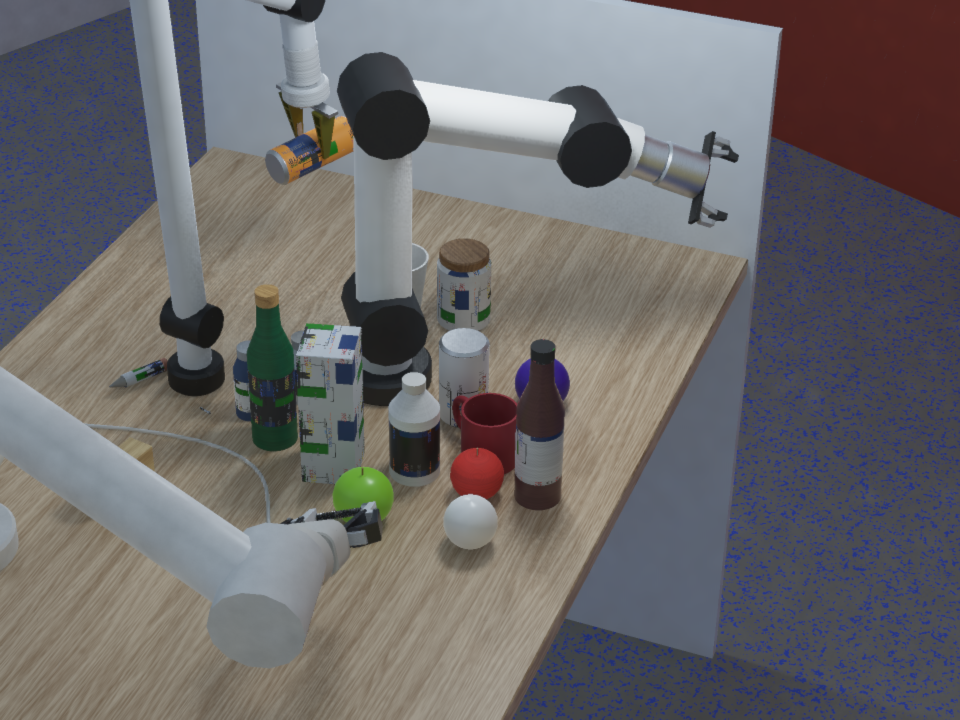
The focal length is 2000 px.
Which has more distance from the camera: the spot at (189,344) or the spot at (78,655)? -> The spot at (189,344)
The spot at (310,537) and the bottle seen at (414,433): which one is nearer to the camera? -> The spot at (310,537)
From where this photo was taken, how far away is the can seen at (461,368), in m? -> About 2.60 meters
Is the distance from the camera to the spot at (258,388) greater than the distance to the spot at (634,678)? -> No
What's the depth of the spot at (458,530) in this frame, in m? -> About 2.43 meters
does the spot at (67,508) sit further than 1 meter away from the lens -> Yes
